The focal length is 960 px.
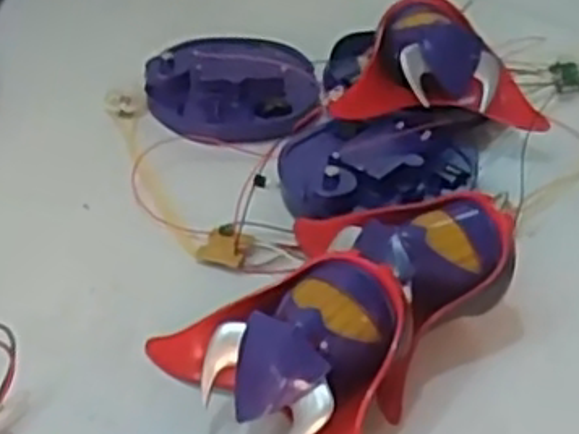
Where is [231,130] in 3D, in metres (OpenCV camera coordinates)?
(-0.036, -0.053, 0.580)

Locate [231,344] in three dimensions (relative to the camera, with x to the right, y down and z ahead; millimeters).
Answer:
(-25, 55, 414)

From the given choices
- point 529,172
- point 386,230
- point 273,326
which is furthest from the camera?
point 529,172

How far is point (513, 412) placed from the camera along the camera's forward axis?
0.442m

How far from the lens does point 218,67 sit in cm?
59.8

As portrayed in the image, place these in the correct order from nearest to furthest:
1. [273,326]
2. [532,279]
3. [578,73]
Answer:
1. [273,326]
2. [532,279]
3. [578,73]

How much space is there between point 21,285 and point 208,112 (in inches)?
6.58

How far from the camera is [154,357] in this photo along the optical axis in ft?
1.474

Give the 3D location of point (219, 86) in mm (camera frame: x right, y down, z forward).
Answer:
(-43, -81, 591)

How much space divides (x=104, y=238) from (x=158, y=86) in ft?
0.430

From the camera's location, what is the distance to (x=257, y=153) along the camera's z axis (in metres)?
0.569

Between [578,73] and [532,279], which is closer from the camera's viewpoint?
[532,279]

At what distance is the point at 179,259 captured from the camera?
0.501 metres

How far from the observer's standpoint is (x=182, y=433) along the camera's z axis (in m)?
0.418

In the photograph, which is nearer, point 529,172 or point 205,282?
point 205,282

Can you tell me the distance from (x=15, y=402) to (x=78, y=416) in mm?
28

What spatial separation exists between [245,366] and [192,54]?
0.271 metres

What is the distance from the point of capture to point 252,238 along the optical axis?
1.670 feet

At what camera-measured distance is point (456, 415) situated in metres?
0.437

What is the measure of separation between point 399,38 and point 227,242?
17.1 cm

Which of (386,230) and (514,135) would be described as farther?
(514,135)

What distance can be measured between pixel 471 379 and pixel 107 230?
0.206 m

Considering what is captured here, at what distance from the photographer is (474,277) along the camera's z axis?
0.441m
